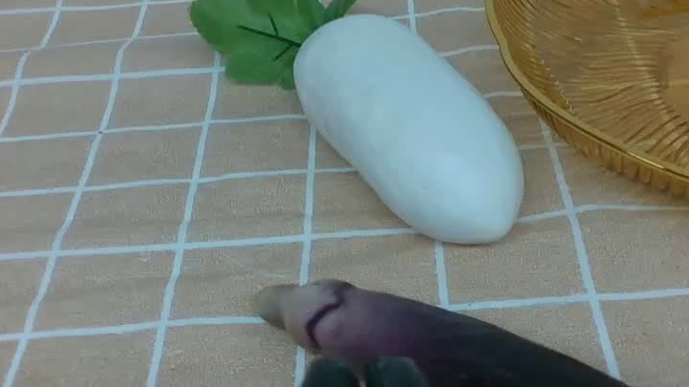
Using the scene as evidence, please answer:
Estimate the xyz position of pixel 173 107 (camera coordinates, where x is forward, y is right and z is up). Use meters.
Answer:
(0.391, -0.077, 0.039)

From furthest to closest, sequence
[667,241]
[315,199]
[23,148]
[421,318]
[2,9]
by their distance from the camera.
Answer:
[2,9], [23,148], [315,199], [667,241], [421,318]

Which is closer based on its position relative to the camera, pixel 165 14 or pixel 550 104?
pixel 550 104

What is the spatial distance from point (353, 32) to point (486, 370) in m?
0.153

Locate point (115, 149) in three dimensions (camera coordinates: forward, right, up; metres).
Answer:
(0.372, -0.099, 0.019)

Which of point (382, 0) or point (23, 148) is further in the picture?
point (382, 0)

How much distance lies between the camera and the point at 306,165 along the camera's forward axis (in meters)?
0.349

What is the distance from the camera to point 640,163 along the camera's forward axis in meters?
0.288

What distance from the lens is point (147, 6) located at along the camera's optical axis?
1.533 ft

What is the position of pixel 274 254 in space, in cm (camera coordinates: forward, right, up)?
(31.2, -2.5, -2.2)

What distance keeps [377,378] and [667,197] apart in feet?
0.762

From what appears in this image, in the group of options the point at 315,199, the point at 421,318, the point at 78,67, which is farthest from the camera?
the point at 78,67

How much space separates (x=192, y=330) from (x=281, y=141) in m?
0.103

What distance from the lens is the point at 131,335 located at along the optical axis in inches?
11.42

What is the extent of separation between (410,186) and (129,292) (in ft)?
0.349

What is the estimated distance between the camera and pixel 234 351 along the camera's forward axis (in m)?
0.280

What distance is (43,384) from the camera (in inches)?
10.94

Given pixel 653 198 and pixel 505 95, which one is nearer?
pixel 653 198

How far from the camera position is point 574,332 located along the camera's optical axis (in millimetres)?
271

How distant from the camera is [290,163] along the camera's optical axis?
0.351 metres

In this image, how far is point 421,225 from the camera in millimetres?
299

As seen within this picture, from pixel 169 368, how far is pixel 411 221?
9.6 centimetres

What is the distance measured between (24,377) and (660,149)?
0.243 metres
